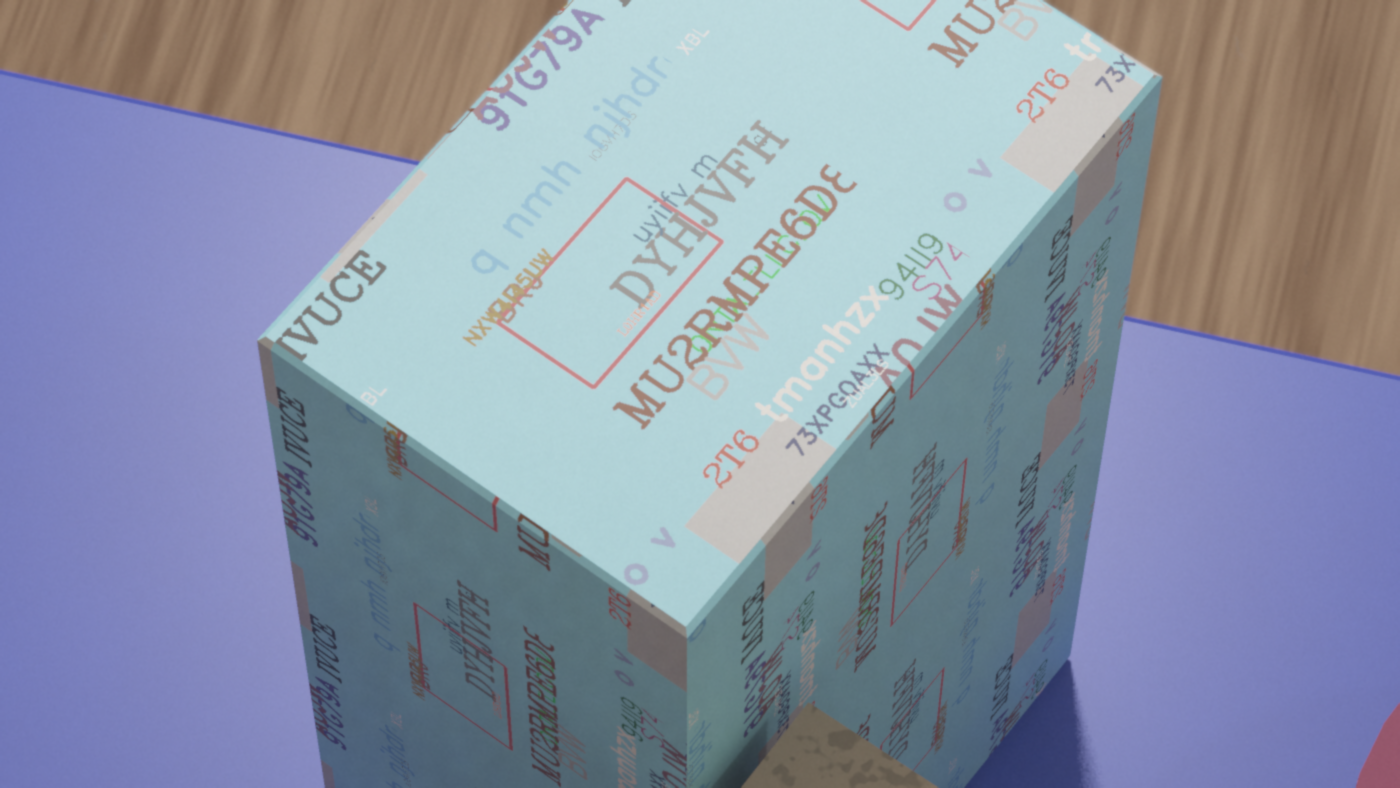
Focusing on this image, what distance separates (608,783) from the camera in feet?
2.096

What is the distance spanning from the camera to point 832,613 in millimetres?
633

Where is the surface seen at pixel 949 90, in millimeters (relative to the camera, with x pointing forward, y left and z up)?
(618, -30, 37)

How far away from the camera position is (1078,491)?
0.709 meters

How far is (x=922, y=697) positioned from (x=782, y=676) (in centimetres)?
7.3

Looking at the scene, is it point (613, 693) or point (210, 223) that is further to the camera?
point (210, 223)

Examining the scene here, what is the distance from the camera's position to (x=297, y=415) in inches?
24.11

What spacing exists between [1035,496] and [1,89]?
21.0 cm

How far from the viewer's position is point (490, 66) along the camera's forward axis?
64.77 inches

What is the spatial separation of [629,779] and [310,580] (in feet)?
0.173

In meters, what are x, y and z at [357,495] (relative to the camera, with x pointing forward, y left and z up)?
(0.620, 0.042, -0.012)

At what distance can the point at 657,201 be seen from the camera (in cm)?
61.1

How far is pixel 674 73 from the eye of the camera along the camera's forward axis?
61.9cm

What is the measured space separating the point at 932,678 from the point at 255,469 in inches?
5.23

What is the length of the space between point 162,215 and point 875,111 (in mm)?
214

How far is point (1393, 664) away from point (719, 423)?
0.202 meters

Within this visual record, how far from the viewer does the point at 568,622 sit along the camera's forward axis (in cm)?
60.5

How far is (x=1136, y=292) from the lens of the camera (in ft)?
5.271

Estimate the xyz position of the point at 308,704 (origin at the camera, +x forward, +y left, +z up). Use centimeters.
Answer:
(76.2, 5.9, -4.7)

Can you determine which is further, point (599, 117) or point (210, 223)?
point (210, 223)
